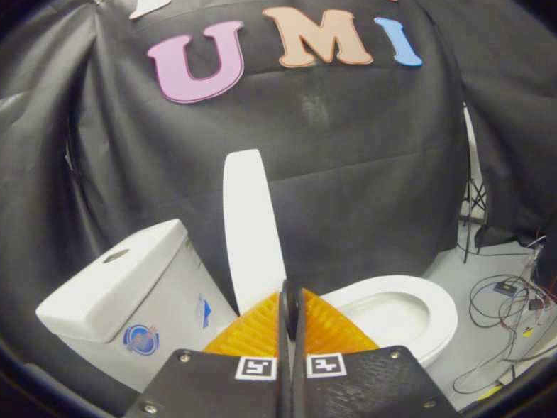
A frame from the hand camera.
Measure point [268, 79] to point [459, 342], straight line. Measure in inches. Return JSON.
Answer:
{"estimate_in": 46.4}
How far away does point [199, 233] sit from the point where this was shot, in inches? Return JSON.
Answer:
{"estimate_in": 27.9}
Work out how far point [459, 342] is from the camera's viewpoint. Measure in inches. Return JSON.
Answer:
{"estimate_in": 18.5}
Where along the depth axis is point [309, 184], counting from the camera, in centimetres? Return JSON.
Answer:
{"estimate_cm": 70.8}
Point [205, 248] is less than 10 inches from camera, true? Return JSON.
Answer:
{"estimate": false}
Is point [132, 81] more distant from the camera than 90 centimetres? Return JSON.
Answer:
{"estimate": false}
